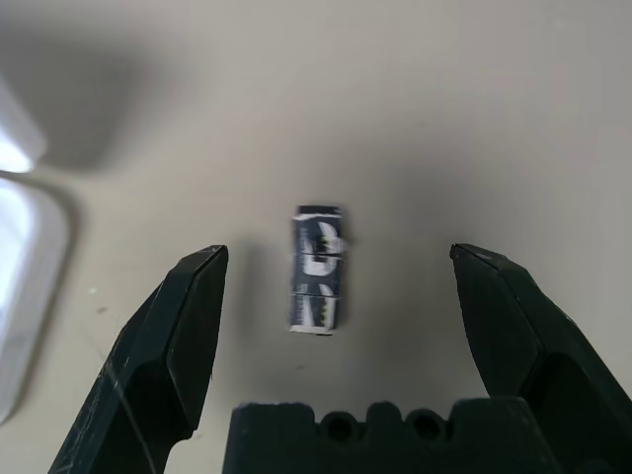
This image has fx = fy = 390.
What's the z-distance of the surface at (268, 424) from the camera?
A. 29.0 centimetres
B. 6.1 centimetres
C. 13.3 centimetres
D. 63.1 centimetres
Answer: B
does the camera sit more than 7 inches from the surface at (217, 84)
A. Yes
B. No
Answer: B
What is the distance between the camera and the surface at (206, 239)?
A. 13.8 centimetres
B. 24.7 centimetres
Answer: A
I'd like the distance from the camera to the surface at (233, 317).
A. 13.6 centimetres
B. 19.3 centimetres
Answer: A
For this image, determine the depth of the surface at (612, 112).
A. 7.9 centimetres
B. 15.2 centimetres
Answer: B
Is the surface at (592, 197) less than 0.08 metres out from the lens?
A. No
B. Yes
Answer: A
